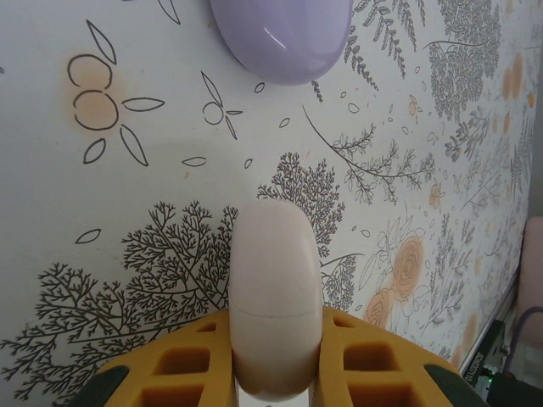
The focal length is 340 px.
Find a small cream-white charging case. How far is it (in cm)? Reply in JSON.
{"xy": [276, 297], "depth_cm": 6.6}
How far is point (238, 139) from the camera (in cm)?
10.3
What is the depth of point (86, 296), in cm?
7.7
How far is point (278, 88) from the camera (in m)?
0.113
